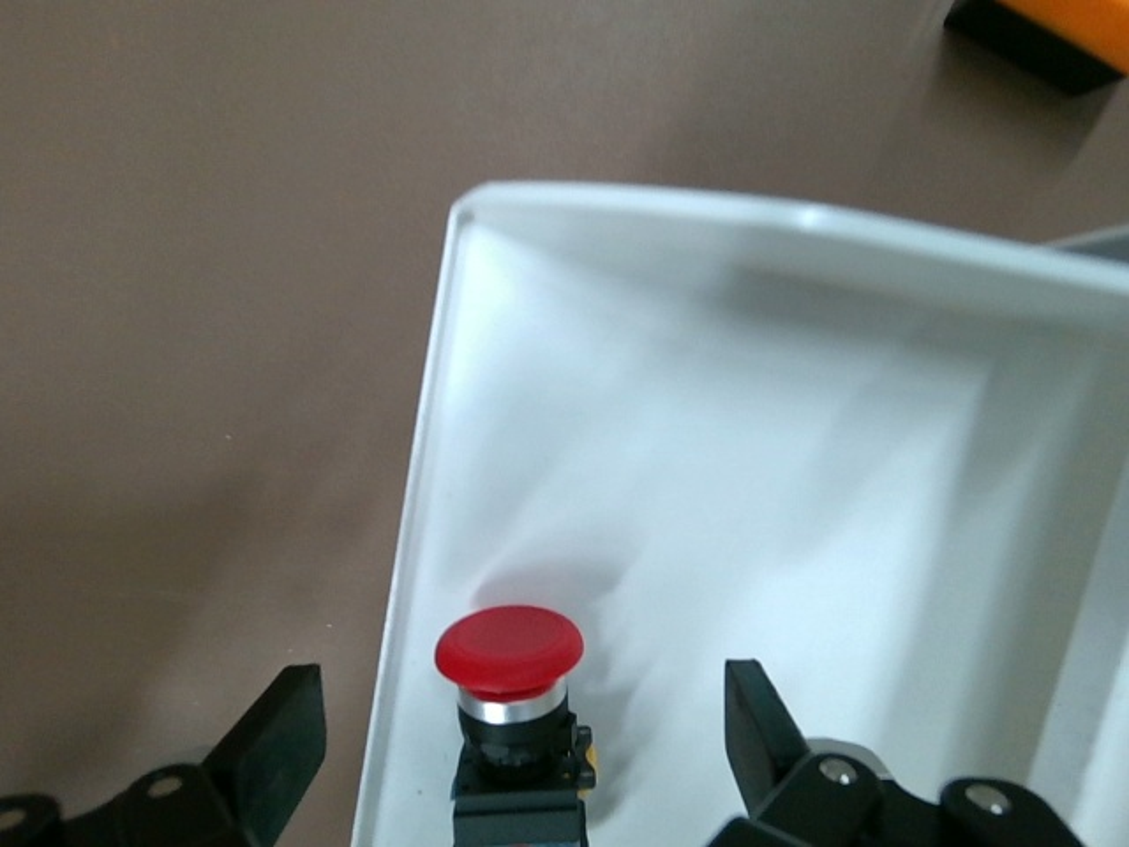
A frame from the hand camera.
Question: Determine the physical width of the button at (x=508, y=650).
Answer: ~2.8 cm

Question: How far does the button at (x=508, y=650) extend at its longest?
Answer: ~4.0 cm

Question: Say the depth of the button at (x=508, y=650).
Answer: ~18.2 cm

